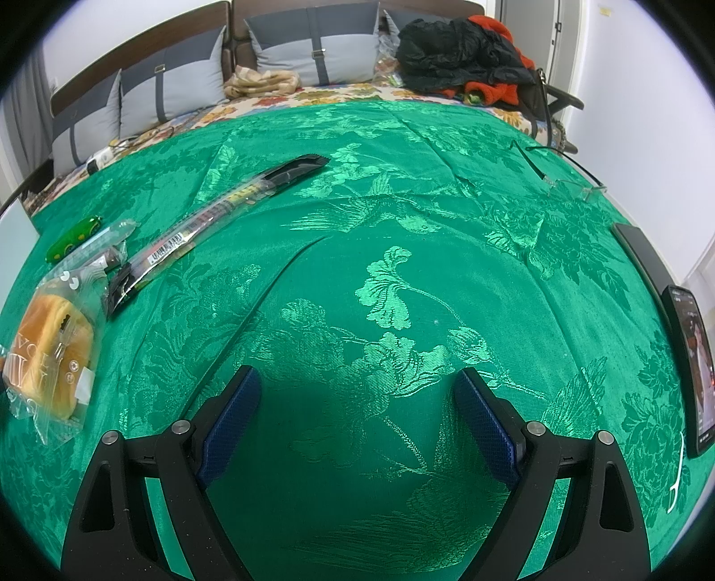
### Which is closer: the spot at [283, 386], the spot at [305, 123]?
The spot at [283, 386]

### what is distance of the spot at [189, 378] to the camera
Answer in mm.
115 millimetres

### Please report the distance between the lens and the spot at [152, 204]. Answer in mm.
225 millimetres

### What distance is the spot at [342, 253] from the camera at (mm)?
164 millimetres

